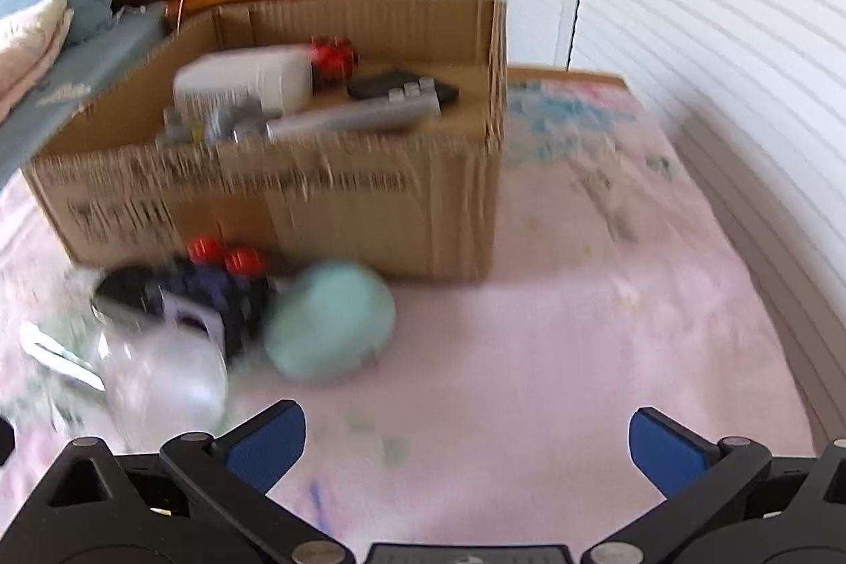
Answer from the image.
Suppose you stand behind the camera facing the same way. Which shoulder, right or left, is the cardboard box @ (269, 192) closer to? left
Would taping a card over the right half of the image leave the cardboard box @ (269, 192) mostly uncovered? yes
